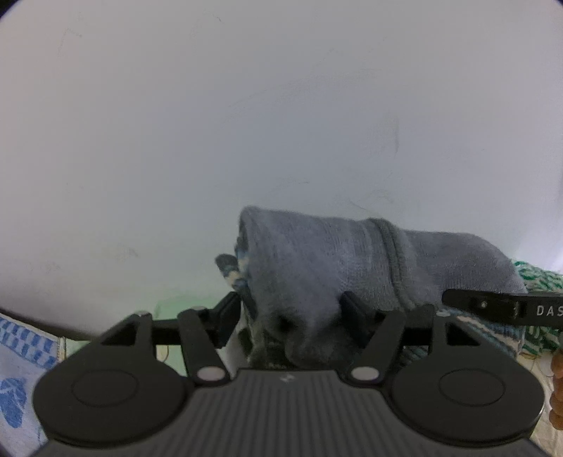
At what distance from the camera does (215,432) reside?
0.133 feet

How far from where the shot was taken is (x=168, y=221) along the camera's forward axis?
0.280 m

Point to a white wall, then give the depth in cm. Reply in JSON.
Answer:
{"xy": [246, 123], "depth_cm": 24.1}

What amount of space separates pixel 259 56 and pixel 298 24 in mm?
52

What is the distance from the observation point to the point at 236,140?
24.8cm

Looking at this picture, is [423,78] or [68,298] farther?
[68,298]

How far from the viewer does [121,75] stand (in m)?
0.181

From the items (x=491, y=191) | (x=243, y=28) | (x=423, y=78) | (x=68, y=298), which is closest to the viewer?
(x=243, y=28)

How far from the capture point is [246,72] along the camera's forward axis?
211mm

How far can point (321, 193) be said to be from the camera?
301mm

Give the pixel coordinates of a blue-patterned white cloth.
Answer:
[18,369]

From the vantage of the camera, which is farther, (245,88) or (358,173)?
(358,173)

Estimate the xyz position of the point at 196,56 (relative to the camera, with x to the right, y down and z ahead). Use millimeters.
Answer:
(-87, -166, 192)

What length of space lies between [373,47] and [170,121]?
22.2 centimetres

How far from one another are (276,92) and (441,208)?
0.968 feet

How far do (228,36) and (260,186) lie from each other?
0.163 m

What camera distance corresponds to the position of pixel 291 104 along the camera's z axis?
0.238 m

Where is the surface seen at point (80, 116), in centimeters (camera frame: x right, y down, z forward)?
(-22.1, -12.4, 18.9)

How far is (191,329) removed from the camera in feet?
0.268
